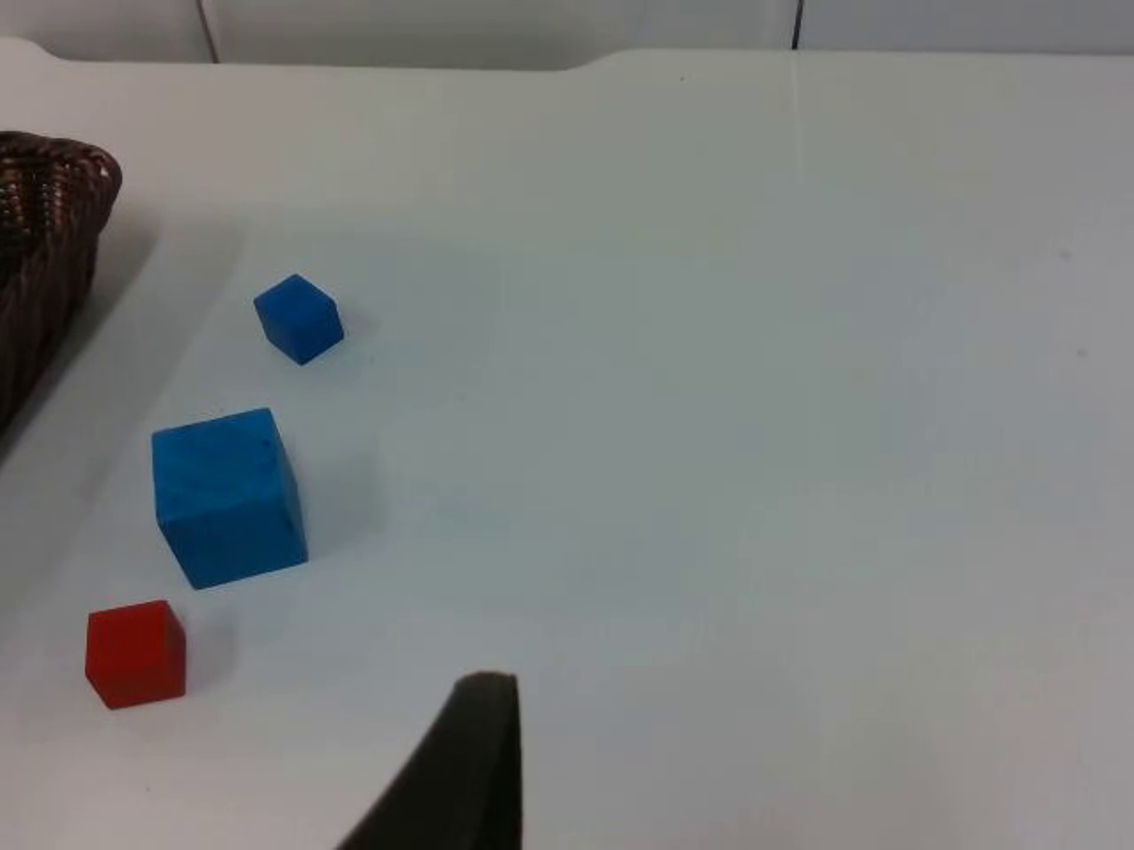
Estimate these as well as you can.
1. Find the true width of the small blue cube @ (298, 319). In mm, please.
40 mm.
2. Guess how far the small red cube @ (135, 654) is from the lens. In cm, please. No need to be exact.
41 cm.
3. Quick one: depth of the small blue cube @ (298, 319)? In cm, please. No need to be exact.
53 cm.
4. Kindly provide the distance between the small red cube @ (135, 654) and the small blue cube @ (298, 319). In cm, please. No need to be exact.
19 cm.
